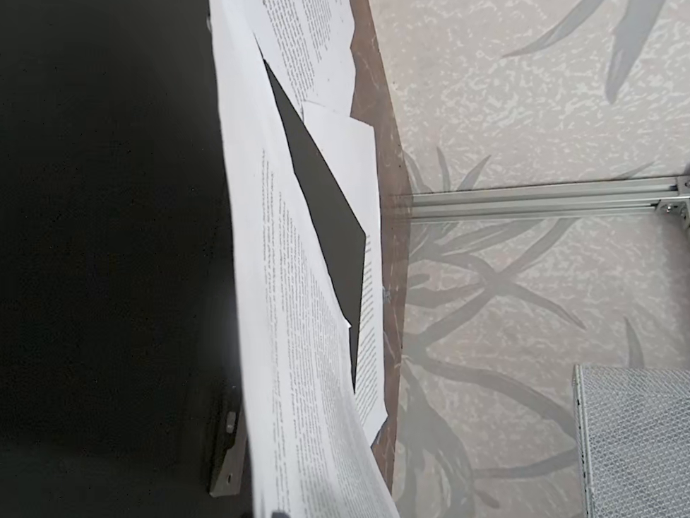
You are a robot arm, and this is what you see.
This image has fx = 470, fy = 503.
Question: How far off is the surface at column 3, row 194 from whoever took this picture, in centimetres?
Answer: 10.5 centimetres.

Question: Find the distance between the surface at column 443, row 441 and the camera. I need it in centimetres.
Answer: Depth: 66.0 centimetres.

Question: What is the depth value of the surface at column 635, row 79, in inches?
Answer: The surface at column 635, row 79 sits about 23.8 inches away.

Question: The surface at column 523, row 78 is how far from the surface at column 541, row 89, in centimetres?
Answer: approx 2.8 centimetres

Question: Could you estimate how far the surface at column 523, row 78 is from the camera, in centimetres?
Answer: It's about 61.1 centimetres away.

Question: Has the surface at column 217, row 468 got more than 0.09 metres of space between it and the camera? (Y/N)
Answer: Y

